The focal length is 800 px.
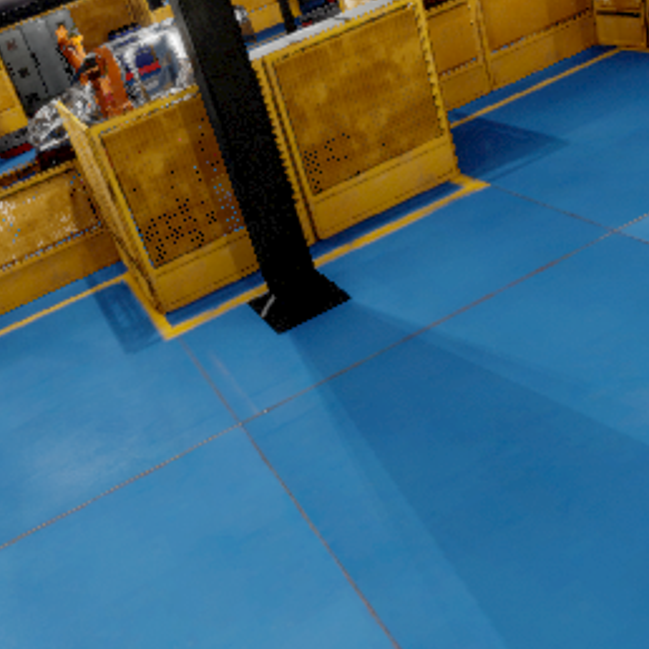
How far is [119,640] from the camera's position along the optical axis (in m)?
5.31

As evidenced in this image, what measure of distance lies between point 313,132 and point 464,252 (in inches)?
84.6

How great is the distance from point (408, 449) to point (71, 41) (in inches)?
514

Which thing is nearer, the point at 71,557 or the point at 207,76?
the point at 71,557

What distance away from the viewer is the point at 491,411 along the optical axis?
627 cm

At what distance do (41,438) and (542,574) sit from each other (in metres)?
4.62

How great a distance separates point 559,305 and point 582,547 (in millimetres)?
2581

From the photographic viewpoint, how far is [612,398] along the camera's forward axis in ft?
20.0

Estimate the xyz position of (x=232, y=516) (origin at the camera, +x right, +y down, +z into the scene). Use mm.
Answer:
(-704, 1372, 6000)

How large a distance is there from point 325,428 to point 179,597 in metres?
1.76

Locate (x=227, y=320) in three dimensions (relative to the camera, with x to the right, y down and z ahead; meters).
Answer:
(-1.05, -0.07, 8.41)

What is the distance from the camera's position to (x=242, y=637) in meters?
5.12

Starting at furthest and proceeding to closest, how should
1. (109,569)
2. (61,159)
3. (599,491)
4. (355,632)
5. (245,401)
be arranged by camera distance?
1. (61,159)
2. (245,401)
3. (109,569)
4. (599,491)
5. (355,632)

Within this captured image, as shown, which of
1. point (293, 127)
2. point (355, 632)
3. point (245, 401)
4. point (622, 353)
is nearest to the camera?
point (355, 632)

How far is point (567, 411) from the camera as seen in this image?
6087 mm

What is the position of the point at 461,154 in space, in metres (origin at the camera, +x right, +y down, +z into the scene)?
(1.70, -2.22, 10.43)

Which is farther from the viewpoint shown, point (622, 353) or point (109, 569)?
point (622, 353)

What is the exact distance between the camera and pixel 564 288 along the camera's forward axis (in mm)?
7372

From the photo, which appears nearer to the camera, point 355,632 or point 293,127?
point 355,632

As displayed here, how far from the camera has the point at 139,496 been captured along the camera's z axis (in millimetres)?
6429

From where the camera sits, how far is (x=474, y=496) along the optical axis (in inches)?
221

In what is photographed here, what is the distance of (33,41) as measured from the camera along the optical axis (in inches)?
782

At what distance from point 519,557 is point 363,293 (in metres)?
3.56
